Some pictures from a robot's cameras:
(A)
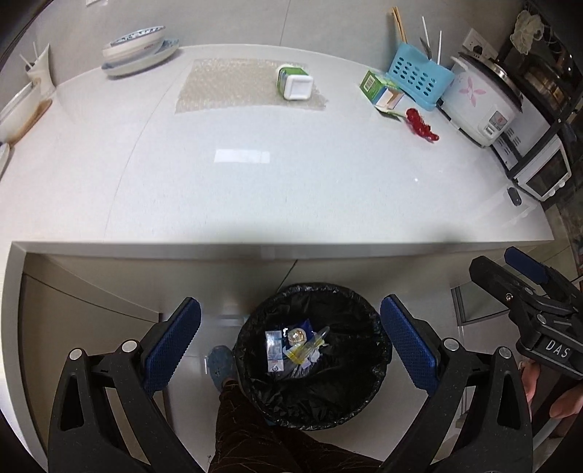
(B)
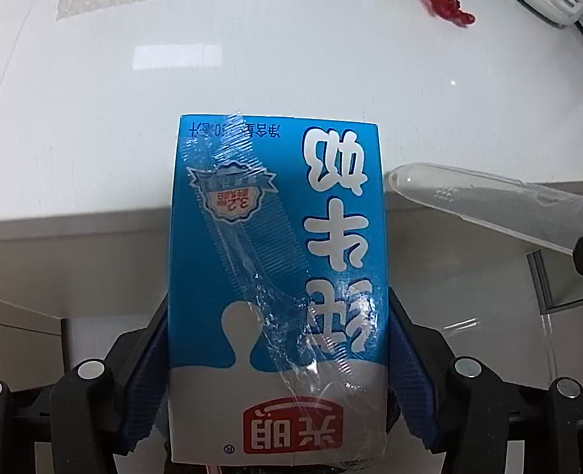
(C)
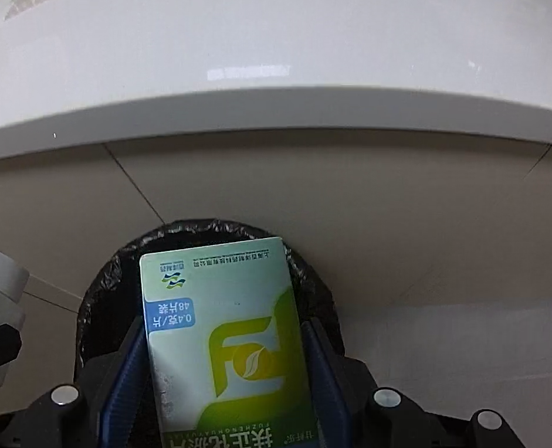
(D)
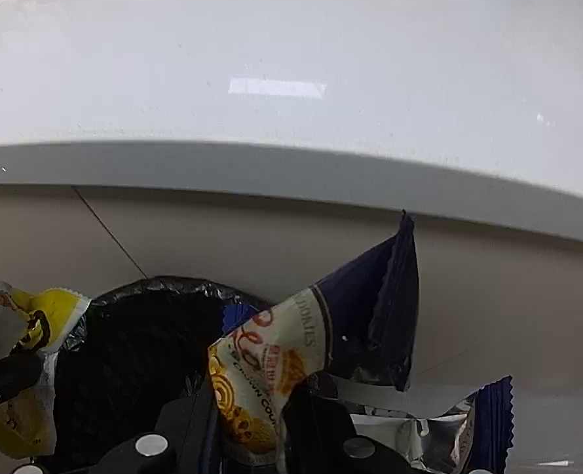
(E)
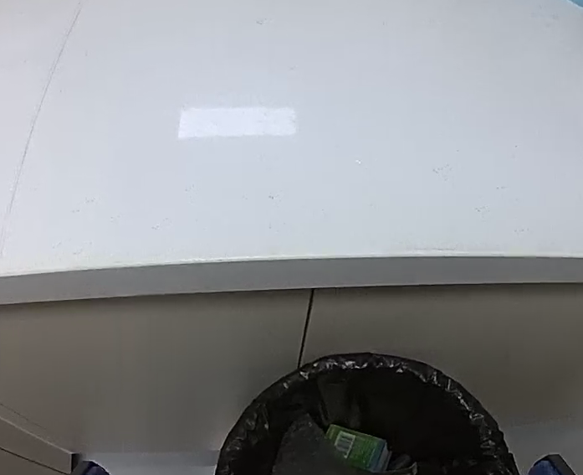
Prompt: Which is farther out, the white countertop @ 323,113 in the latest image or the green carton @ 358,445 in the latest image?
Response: green carton

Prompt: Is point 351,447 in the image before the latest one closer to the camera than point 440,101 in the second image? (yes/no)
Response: yes

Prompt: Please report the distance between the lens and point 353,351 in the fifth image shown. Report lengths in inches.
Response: 19.1

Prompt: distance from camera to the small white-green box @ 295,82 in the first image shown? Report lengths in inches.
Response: 9.9

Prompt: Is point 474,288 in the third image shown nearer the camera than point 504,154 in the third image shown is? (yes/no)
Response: no

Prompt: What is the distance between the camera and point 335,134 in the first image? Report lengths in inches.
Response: 10.6

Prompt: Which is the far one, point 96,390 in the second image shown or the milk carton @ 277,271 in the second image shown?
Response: milk carton @ 277,271 in the second image shown

